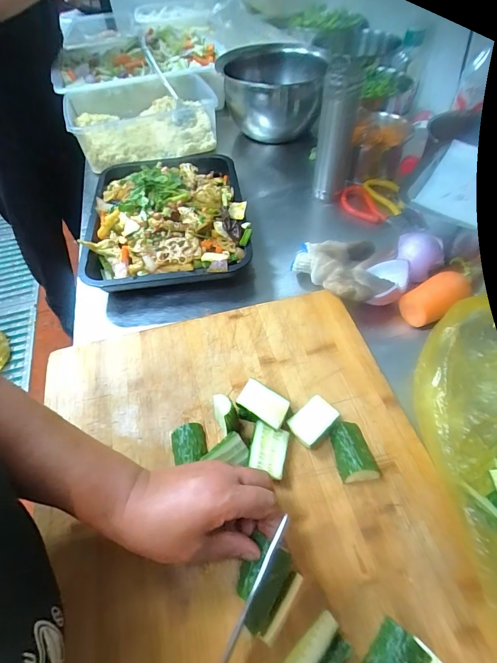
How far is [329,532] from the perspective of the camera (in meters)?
0.332

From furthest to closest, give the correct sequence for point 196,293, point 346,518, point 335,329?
point 196,293 → point 335,329 → point 346,518

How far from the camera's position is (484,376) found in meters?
0.433

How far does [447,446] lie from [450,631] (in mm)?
143

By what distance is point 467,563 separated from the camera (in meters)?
0.308

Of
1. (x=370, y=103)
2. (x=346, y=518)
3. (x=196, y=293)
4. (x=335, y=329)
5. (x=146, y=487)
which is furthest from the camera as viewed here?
(x=370, y=103)

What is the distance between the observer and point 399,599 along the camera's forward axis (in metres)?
0.298

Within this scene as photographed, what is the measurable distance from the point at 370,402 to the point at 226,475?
7.78 inches

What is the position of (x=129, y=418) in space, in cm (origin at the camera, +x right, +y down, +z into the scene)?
(-13.6, 10.0, 40.6)

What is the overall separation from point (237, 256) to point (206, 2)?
138.4 centimetres

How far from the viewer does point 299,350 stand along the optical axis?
0.452 m

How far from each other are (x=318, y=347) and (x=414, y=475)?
0.176 metres

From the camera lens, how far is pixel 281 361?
443 mm

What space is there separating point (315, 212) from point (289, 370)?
42.3cm

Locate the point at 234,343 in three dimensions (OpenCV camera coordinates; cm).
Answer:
(-1.9, 1.5, 46.2)

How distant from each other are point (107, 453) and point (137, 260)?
33.8cm

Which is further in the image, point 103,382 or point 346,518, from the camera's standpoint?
point 103,382

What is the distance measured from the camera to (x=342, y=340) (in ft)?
1.496

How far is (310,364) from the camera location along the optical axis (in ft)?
1.444

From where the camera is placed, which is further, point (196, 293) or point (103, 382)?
point (196, 293)

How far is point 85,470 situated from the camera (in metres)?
0.277

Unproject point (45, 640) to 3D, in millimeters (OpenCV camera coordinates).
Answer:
(-121, 184, 212)
